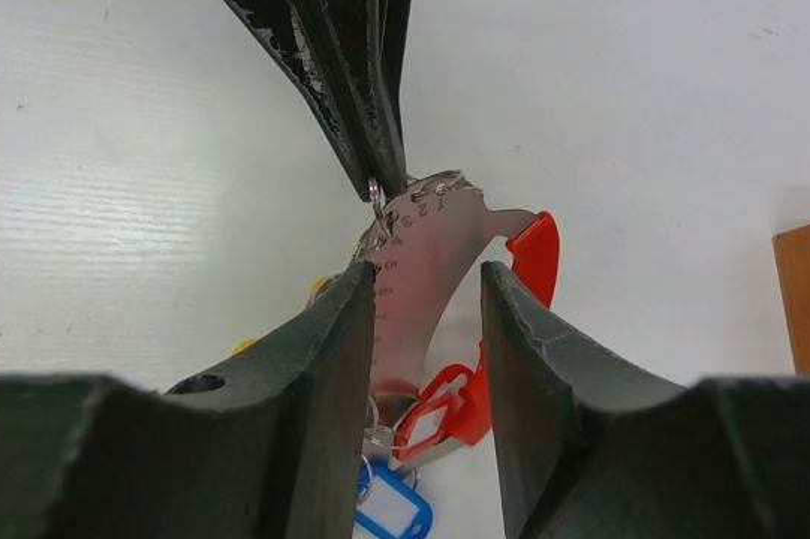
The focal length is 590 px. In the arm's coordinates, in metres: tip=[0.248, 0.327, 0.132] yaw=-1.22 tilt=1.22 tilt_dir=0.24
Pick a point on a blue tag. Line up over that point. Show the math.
Blue tag: at (394, 511)
Going straight down, the gripper lands at: (398, 292)
Error right in the image ≈ 0.021 m
Error up in the image ≈ -0.077 m
Image right, in the arm's axes = (cos(yaw), sin(yaw)) = (cos(-1.22), sin(-1.22)) = (0.344, -0.939)
Image up, in the arm's axes = (-sin(yaw), cos(yaw)) = (0.939, 0.344)
Move = error right × image right + error up × image up = 0.021 × (0.344, -0.939) + (-0.077) × (0.939, 0.344) = (-0.065, -0.046) m
Target = tip + move = (0.248, 0.327) + (-0.065, -0.046) = (0.183, 0.281) m
Length of the move = √((-0.065)² + (-0.046)²) = 0.080 m
Lined up already (within 0.02 m)? 0.080 ≥ 0.02, so no
